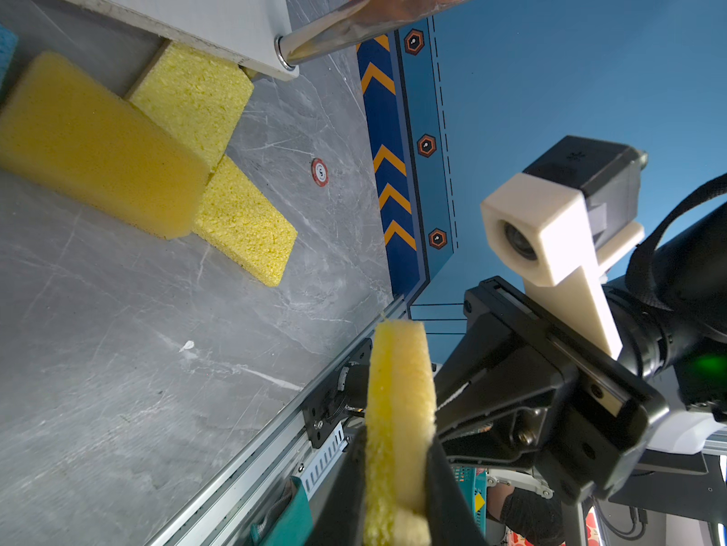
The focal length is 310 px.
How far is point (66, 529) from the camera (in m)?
0.20
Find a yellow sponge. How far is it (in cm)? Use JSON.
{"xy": [67, 135], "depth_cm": 19.1}
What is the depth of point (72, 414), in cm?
20.4
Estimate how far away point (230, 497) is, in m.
0.31
